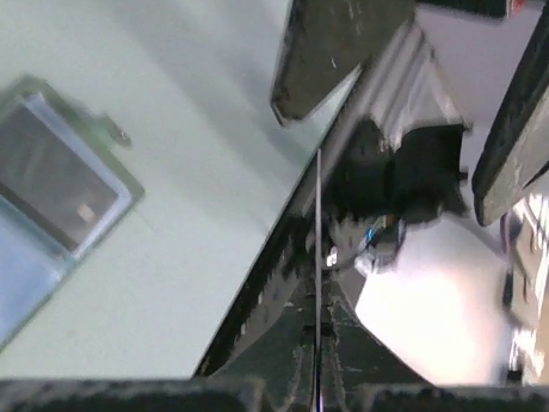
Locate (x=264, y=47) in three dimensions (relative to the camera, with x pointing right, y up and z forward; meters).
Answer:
(-0.009, 0.155, 0.512)

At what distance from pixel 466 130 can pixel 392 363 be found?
1.352 feet

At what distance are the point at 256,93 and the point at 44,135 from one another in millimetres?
203

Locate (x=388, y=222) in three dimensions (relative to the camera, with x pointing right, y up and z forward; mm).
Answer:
(121, -18, 533)

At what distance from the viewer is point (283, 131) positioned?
0.513 meters

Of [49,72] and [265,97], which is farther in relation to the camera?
[265,97]

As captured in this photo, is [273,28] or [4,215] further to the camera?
[273,28]

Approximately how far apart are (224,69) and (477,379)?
0.565 meters

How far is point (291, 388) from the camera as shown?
0.073 metres

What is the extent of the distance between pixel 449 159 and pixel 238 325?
235mm

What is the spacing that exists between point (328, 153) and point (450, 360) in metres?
0.342

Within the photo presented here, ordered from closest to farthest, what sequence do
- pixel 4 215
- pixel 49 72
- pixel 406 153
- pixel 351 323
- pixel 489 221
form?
pixel 351 323 < pixel 489 221 < pixel 4 215 < pixel 49 72 < pixel 406 153

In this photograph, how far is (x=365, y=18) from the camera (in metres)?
0.184

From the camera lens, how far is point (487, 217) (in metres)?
0.126

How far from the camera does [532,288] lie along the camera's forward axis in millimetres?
856

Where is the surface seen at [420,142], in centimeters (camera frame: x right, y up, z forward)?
(13.7, 5.9, 47.0)

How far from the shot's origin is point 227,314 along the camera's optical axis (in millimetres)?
438

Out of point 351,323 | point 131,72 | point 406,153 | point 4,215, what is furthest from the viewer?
point 406,153

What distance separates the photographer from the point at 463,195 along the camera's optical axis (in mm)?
435

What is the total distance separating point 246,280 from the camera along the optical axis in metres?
0.456

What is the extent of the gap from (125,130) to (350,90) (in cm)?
29.0

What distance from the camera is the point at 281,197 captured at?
0.498m

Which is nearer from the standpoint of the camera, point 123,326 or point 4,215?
point 4,215
